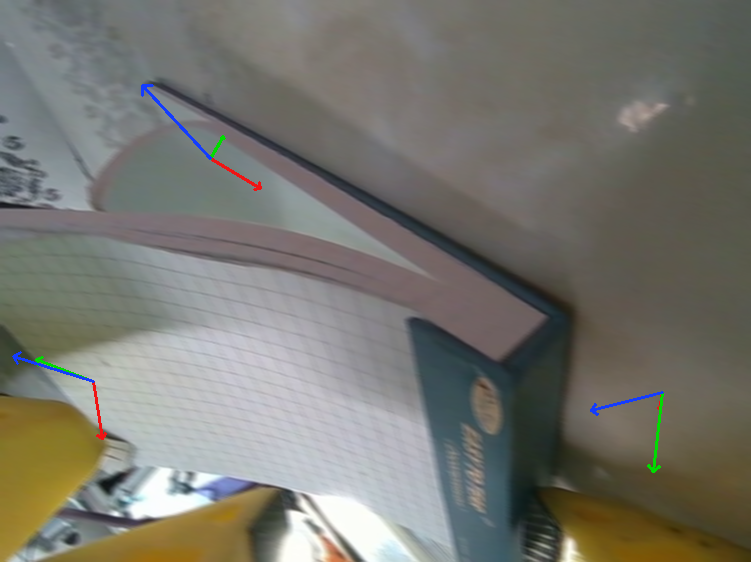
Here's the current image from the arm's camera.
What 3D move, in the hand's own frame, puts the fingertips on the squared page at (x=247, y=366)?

32mm to the left, 18mm up, 22mm forward

